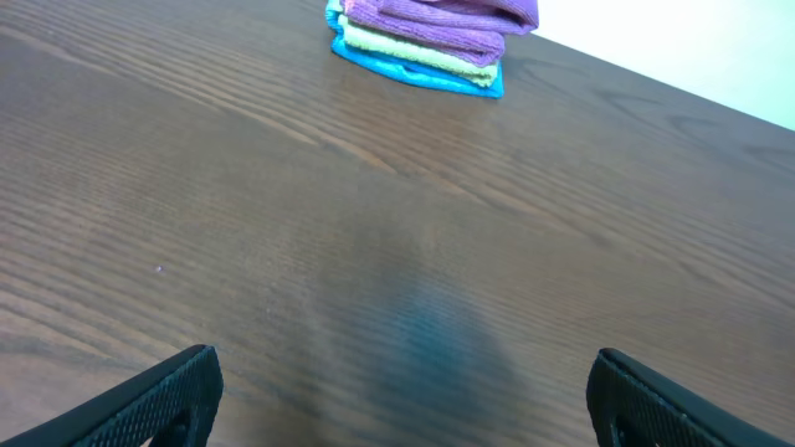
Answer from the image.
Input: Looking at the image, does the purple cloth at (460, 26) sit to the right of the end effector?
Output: yes
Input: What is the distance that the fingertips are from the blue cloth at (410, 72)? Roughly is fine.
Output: 13 inches.
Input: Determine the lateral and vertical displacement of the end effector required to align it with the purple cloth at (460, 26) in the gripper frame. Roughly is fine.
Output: You'd move 2 inches to the right and 3 inches up.
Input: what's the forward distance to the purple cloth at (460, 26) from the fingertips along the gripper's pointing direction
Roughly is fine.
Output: Close to 13 inches.
